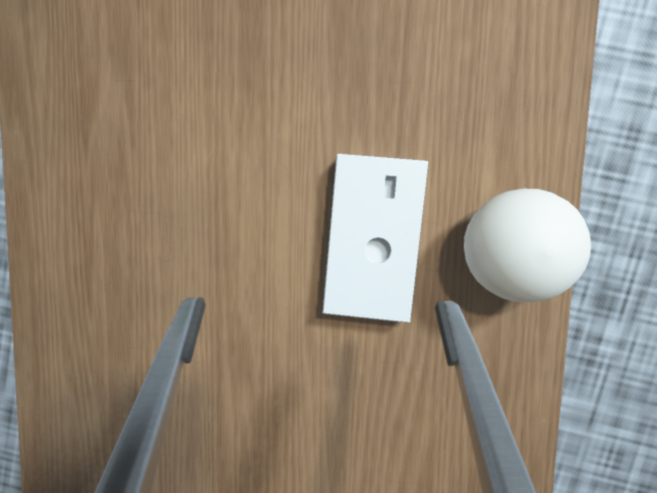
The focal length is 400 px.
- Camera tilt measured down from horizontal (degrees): 83°
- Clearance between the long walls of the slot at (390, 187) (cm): 0.6 centimeters
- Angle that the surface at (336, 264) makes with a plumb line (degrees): 90°
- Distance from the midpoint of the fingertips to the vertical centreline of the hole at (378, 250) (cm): 2.4 centimeters
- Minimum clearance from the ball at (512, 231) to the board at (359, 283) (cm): 2.3 centimeters
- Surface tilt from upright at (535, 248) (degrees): 79°
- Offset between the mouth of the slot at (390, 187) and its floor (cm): 0.7 centimeters
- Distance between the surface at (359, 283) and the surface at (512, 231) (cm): 8.3 centimeters
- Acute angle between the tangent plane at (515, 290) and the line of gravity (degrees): 39°
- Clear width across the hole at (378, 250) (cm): 1.5 centimeters
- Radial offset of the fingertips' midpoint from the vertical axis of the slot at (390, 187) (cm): 5.1 centimeters
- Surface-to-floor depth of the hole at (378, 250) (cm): 0.7 centimeters
